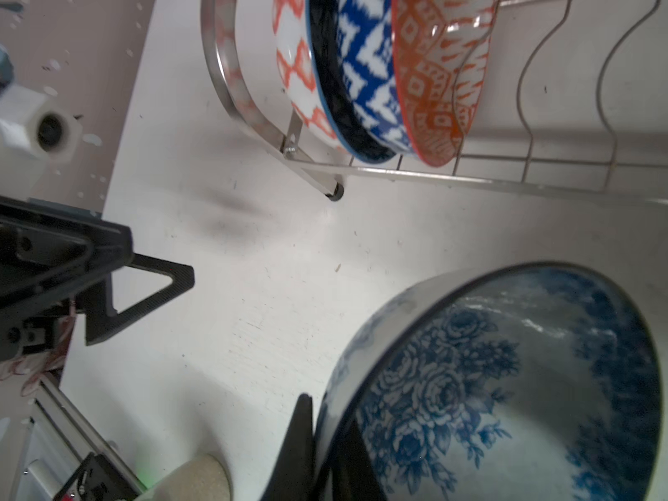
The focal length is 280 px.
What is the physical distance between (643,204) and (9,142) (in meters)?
0.35

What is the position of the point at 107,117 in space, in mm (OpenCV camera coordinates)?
(-399, -219, 475)

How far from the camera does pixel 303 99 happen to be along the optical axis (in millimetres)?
129

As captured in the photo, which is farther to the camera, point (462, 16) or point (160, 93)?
point (160, 93)

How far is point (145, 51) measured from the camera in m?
0.44

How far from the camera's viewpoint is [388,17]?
0.303ft

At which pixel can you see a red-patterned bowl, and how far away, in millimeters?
(296,87), 127 millimeters

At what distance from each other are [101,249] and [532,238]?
23.7cm

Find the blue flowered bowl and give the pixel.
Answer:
[509,390]

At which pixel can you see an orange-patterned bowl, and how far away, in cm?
[431,87], 18.1 cm

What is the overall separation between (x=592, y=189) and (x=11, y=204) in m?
0.29

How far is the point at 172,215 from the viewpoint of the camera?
0.36m

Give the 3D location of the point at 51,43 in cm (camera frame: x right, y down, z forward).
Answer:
(-42.3, -29.1, 39.9)

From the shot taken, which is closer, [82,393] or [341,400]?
[341,400]

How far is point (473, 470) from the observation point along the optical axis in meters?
0.13

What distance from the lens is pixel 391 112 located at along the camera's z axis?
0.368 ft

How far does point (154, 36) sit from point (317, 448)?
59.3 cm

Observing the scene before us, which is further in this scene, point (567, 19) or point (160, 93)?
point (160, 93)

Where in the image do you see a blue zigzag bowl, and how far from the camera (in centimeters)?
[360, 87], 11.6 centimeters

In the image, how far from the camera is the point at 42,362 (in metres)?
0.46

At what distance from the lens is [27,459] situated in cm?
44.3
